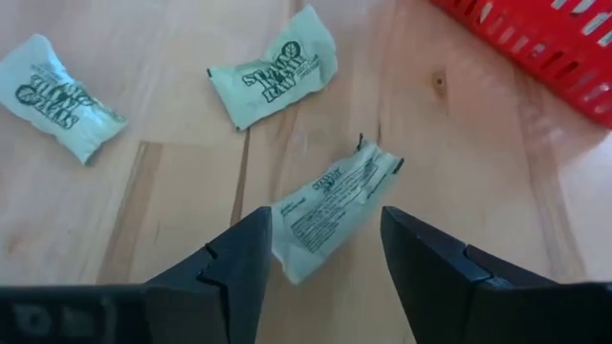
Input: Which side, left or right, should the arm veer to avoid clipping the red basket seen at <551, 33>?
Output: Left.
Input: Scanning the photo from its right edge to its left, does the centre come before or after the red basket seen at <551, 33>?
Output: After.
